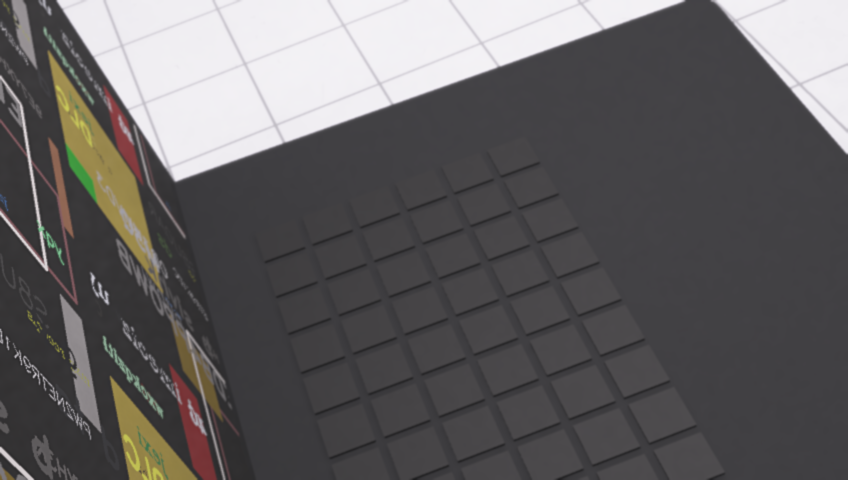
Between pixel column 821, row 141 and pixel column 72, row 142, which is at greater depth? pixel column 821, row 141
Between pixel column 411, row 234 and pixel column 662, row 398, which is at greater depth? pixel column 411, row 234
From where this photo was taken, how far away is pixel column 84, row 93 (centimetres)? 43.2
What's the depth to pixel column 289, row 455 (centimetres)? 42.7
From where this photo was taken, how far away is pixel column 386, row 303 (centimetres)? 46.4
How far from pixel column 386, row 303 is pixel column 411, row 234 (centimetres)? 3.3
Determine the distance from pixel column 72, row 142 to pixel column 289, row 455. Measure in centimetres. 12.3
